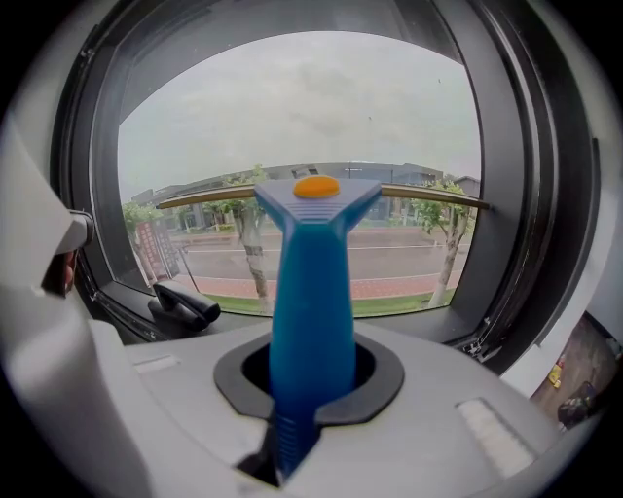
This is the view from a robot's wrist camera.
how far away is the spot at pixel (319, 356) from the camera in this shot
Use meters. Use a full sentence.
Looking through the camera, the spot at pixel (319, 356) is about 0.054 meters away.

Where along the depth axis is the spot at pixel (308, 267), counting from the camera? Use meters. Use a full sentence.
The z-distance from the camera to the spot at pixel (308, 267) is 0.063 meters.

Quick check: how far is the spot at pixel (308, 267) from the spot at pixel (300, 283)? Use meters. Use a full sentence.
A string stretched from the spot at pixel (308, 267) to the spot at pixel (300, 283) would measure 0.008 meters.

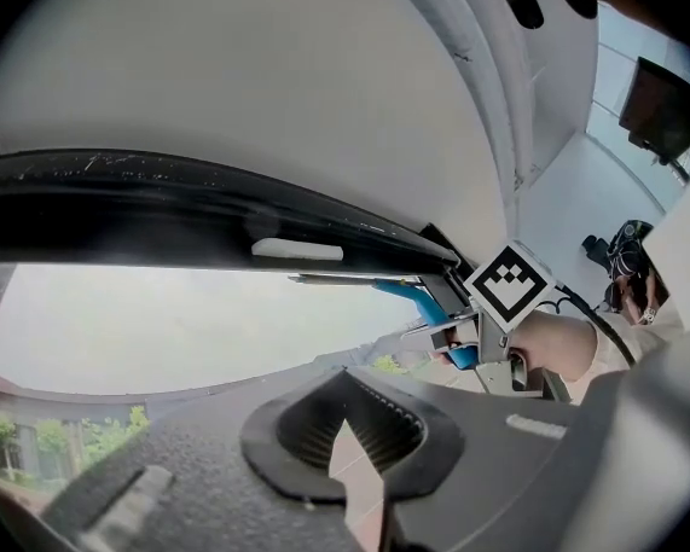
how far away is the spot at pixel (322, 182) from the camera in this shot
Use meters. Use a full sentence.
Looking through the camera, the spot at pixel (322, 182) is about 0.256 meters away.

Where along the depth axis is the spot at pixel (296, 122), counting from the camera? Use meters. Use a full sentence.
The z-distance from the camera to the spot at pixel (296, 122) is 0.173 meters.

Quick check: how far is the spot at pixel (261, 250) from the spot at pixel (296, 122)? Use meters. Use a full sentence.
A string stretched from the spot at pixel (261, 250) to the spot at pixel (296, 122) would measure 0.175 meters.

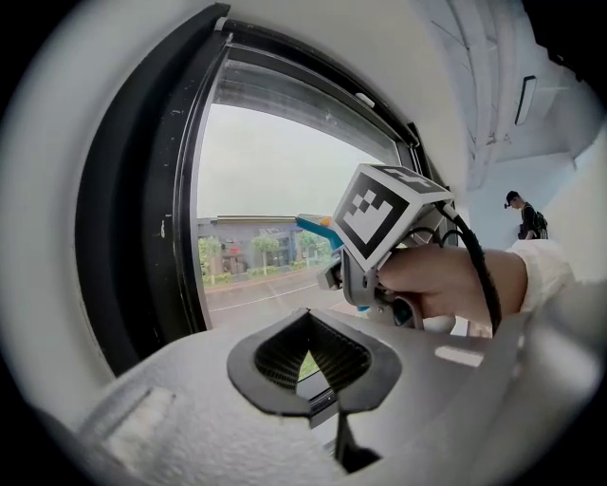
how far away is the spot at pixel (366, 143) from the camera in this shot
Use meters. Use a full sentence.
Looking through the camera, the spot at pixel (366, 143) is about 0.426 meters away.

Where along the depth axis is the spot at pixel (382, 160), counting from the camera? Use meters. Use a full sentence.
The z-distance from the camera to the spot at pixel (382, 160) is 0.480 meters.

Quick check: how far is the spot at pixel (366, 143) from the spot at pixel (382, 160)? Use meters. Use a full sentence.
A string stretched from the spot at pixel (366, 143) to the spot at pixel (382, 160) would measure 0.106 meters.

